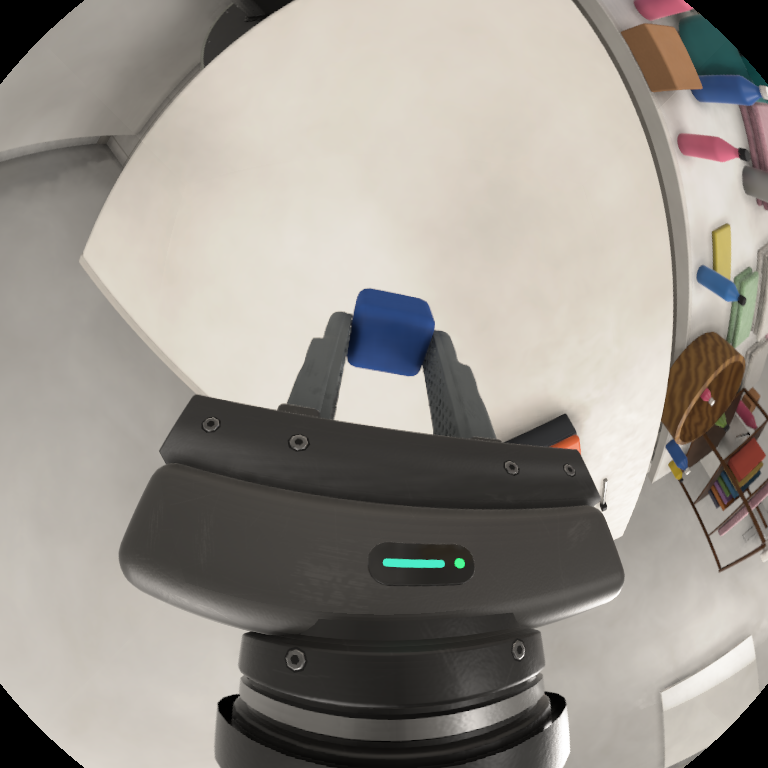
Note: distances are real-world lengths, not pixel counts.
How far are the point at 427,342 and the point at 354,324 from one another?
0.036 meters

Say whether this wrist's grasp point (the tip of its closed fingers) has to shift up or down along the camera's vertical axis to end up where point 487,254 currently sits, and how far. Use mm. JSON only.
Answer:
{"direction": "up", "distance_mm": 99}

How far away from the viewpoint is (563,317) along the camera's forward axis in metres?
0.286

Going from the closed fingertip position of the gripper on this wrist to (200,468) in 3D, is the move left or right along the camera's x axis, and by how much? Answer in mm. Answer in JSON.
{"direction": "left", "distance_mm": 40}

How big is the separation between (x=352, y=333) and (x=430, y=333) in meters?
0.037

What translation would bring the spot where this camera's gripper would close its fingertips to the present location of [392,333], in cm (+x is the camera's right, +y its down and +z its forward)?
(0.2, 0.1, -1.5)

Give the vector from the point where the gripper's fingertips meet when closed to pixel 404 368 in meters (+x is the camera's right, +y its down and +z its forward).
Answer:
(0.008, 0.016, -0.003)

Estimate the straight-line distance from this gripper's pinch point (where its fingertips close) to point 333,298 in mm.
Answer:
153

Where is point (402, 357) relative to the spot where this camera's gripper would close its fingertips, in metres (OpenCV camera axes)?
(0.007, 0.011, -0.007)

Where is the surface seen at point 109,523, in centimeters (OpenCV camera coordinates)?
(-58.5, 29.7, 37.7)

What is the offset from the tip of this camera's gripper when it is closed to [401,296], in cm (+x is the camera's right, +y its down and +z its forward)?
(0.7, -2.1, -0.3)

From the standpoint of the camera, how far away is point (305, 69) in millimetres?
138

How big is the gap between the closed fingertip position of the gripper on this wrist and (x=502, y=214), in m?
0.184

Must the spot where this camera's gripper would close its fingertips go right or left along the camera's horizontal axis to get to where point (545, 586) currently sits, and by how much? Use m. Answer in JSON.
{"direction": "right", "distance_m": 0.029}

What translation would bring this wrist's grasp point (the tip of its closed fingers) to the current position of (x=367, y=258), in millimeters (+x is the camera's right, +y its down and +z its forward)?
(-18, -92, 105)

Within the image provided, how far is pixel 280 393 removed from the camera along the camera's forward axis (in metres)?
0.358

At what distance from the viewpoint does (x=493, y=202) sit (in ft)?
0.713

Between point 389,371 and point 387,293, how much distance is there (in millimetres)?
41

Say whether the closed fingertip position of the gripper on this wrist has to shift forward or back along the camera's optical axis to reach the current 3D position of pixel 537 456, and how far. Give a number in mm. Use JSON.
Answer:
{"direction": "back", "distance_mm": 80}

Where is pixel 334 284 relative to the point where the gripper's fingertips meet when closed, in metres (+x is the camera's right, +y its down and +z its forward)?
(-0.050, -0.072, 0.120)
